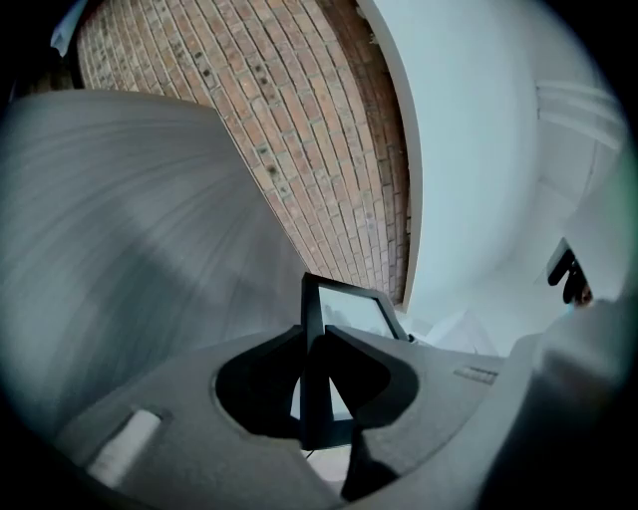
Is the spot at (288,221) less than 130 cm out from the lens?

yes

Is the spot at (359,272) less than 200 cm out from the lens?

yes

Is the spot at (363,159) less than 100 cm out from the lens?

yes

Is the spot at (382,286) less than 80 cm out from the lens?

no

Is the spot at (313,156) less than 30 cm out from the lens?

no

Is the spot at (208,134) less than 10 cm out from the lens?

no

